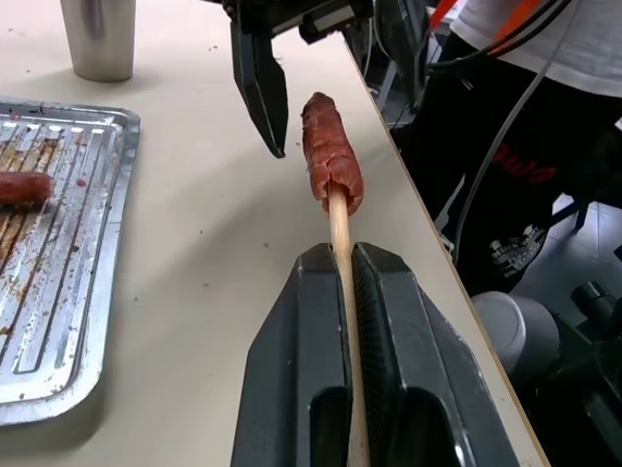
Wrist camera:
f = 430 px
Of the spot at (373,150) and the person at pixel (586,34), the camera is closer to the spot at (373,150).
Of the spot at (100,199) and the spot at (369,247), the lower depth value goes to the spot at (369,247).
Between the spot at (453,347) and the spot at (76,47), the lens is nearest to the spot at (453,347).
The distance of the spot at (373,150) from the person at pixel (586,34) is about 13.7 inches.
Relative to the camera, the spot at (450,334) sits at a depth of 2.7 inches.
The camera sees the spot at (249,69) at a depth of 7.6 inches.
